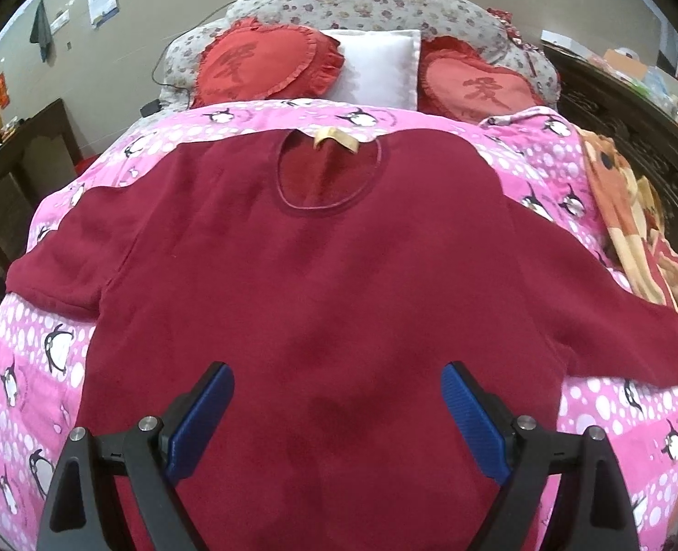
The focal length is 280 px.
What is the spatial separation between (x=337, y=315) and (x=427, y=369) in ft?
0.21

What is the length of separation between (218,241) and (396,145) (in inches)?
6.54

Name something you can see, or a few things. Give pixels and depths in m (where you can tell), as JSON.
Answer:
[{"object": "bed", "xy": [25, 369]}, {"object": "maroon sweater", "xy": [319, 272], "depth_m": 0.184}]

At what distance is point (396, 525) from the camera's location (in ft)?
0.35

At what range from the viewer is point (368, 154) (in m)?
0.23

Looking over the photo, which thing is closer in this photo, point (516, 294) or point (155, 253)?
point (516, 294)

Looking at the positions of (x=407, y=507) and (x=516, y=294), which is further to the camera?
(x=516, y=294)

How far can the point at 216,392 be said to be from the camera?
0.09 metres

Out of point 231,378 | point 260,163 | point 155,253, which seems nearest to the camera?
point 231,378

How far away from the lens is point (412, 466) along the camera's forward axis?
0.414 ft

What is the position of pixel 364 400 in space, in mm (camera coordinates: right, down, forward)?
(14, 70, 148)

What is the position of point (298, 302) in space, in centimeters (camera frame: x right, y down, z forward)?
(-2.6, 1.7, 17.8)

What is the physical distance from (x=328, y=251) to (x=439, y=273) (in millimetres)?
74

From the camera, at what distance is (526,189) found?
23.1 centimetres

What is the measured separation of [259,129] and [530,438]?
1.222ft

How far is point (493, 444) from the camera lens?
6.3cm

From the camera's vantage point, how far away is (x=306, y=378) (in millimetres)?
156

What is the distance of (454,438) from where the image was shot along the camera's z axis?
13.2cm
